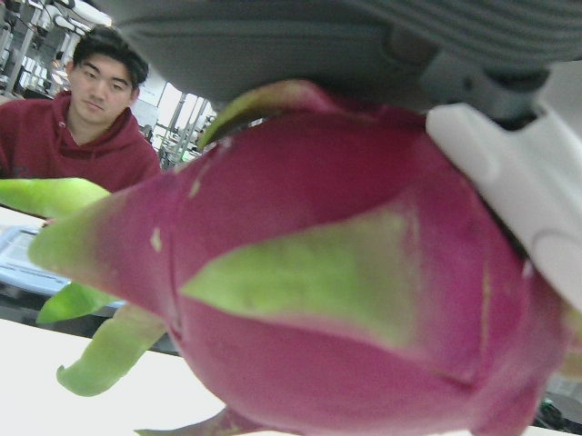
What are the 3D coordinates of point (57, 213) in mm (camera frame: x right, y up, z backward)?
(-88, 1, -157)

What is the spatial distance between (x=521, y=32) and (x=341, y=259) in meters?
0.05

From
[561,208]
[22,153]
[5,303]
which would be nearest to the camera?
[561,208]

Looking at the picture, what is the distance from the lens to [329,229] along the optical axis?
0.08 meters

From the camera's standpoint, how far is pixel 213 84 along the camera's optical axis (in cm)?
9.5

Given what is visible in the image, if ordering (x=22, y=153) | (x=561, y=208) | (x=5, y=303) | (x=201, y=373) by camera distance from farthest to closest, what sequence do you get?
(x=22, y=153)
(x=5, y=303)
(x=201, y=373)
(x=561, y=208)

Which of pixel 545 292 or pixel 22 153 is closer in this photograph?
pixel 545 292

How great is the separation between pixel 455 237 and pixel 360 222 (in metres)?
0.02

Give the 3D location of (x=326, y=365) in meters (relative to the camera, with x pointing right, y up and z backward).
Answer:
(0.007, -0.030, -0.083)

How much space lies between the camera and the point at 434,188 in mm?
80

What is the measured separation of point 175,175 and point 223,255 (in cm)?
2.6

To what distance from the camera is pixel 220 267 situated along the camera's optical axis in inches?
3.18

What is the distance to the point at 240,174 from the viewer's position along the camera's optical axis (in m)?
0.09

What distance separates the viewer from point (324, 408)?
0.286 feet

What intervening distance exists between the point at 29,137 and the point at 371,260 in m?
1.24

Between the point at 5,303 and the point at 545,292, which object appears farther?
the point at 5,303

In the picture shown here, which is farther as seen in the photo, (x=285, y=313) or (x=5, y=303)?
(x=5, y=303)

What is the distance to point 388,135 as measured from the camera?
0.09 m

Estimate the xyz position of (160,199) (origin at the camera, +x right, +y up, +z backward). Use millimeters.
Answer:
(-30, 4, -96)

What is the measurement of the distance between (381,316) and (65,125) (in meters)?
1.21

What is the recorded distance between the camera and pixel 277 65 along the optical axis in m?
0.09

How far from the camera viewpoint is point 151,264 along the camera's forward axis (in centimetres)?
9.5

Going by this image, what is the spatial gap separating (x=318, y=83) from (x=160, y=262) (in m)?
0.05
